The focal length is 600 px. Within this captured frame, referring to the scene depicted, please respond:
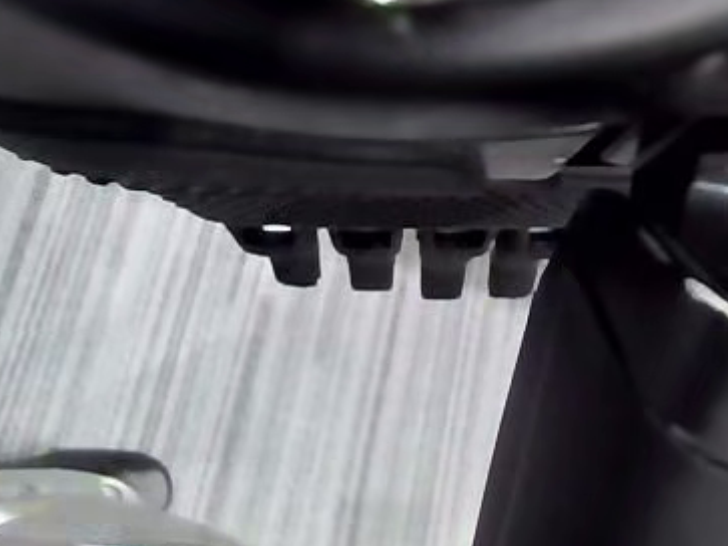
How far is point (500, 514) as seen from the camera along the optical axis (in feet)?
0.209

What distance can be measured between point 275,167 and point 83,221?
21.99 inches

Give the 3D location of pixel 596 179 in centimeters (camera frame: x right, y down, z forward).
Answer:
(2.6, -1.0, 6.6)

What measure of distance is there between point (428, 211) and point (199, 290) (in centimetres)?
53.2

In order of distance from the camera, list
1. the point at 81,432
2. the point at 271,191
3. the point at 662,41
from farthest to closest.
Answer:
the point at 81,432 → the point at 271,191 → the point at 662,41

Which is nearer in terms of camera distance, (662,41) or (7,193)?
(662,41)

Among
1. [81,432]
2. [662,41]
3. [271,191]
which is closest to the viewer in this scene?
[662,41]

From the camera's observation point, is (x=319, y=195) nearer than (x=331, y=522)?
Yes

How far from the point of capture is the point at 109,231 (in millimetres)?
573

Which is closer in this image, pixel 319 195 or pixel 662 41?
pixel 662 41

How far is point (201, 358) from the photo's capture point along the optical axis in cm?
58.1

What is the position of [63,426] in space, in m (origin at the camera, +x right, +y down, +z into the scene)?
(-0.267, 0.138, 0.544)

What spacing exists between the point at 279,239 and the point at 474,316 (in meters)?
0.569

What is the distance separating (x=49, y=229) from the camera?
56.1 cm

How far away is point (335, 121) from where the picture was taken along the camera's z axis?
2.21 inches

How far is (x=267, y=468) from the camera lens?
58.7 cm

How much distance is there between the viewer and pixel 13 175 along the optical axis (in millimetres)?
559

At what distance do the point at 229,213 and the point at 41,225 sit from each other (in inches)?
21.15

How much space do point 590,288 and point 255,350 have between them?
55.9 cm

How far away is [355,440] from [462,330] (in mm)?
170

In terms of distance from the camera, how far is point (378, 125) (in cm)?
5.6

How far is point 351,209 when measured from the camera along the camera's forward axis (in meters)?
0.083

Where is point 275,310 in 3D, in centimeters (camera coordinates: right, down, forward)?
(-8.8, 3.9, 60.6)
